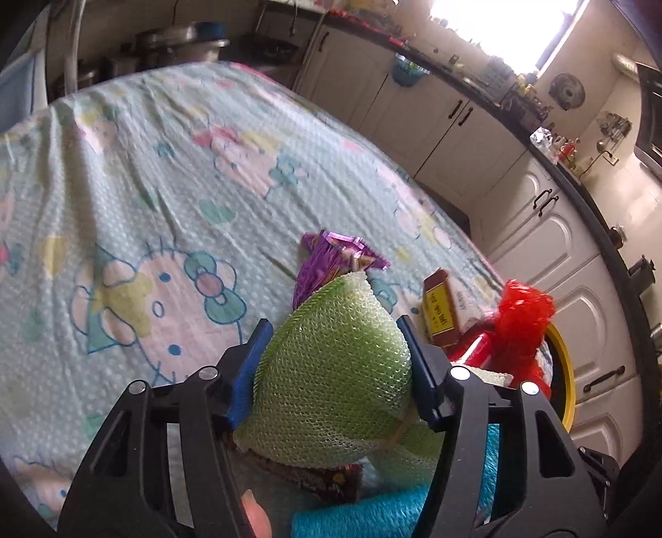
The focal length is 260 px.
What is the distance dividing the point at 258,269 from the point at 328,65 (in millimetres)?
1355

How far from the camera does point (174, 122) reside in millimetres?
205

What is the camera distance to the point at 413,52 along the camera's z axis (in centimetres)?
86.1

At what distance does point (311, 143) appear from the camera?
259 millimetres

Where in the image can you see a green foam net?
(331, 364)

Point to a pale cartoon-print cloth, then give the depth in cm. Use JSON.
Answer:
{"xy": [165, 186], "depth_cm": 16.3}

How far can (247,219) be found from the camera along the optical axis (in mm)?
177

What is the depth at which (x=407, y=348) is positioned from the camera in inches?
3.59

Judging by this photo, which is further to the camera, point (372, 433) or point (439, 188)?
point (439, 188)

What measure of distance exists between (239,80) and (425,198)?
1.120 ft

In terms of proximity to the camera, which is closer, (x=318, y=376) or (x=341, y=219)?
(x=318, y=376)

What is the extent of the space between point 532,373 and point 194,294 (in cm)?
26.6

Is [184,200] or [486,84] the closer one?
[184,200]

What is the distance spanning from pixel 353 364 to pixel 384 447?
0.154ft

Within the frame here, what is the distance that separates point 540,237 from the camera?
2.409 ft

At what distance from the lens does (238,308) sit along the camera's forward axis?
0.465 ft

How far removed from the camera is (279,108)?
288 mm

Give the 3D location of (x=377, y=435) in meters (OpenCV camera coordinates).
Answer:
(0.017, 0.062, 0.076)

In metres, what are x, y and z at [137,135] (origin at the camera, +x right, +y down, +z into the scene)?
(-0.194, -0.129, 0.177)
